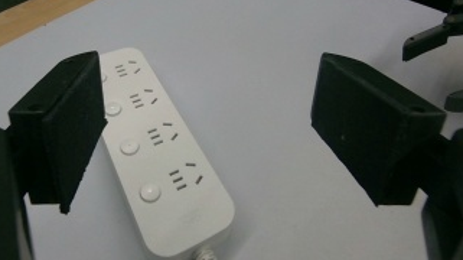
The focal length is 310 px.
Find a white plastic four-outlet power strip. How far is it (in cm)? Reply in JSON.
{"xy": [178, 198], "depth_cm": 22.3}
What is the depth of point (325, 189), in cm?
26.2
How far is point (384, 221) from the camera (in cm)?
24.5
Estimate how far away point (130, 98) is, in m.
0.284
